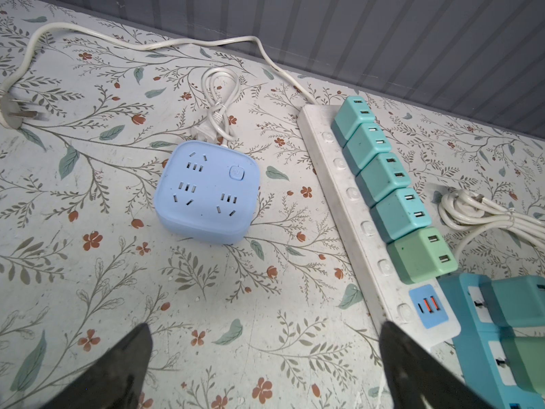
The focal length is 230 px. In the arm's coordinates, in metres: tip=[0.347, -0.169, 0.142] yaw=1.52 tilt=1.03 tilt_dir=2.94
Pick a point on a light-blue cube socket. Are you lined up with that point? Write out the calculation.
Light-blue cube socket: at (208, 193)
Going straight down, the gripper lands at: (229, 346)
Offset right in the picture ≈ -0.032 m
Offset up in the picture ≈ 0.125 m
Picture right, in the arm's axes = (cos(yaw), sin(yaw)) = (cos(1.52), sin(1.52)) = (0.051, 0.999)
Picture up, in the arm's axes = (-sin(yaw), cos(yaw)) = (-0.999, 0.051)
Move = offset right * picture right + offset up * picture up = -0.032 * (0.051, 0.999) + 0.125 * (-0.999, 0.051) = (-0.127, -0.026) m
Target = tip + move = (0.347, -0.169) + (-0.127, -0.026) = (0.220, -0.195) m
Distance to move = sqrt((-0.127)^2 + (-0.026)^2) = 0.130 m
Lined up (within 0.02 m)? 0.130 >= 0.02, so no
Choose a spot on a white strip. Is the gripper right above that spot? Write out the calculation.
White strip: at (337, 184)
Going straight down, the gripper lands at: (229, 346)
Offset right in the picture ≈ 0.116 m
Offset up in the picture ≈ 0.157 m
Picture right, in the arm's axes = (cos(yaw), sin(yaw)) = (cos(1.52), sin(1.52)) = (0.051, 0.999)
Picture up, in the arm's axes = (-sin(yaw), cos(yaw)) = (-0.999, 0.051)
Move = offset right * picture right + offset up * picture up = 0.116 * (0.051, 0.999) + 0.157 * (-0.999, 0.051) = (-0.151, 0.124) m
Target = tip + move = (0.347, -0.169) + (-0.151, 0.124) = (0.196, -0.045) m
Distance to move = sqrt((-0.151)^2 + 0.124^2) = 0.195 m
Lined up (within 0.02 m)? 0.195 >= 0.02, so no
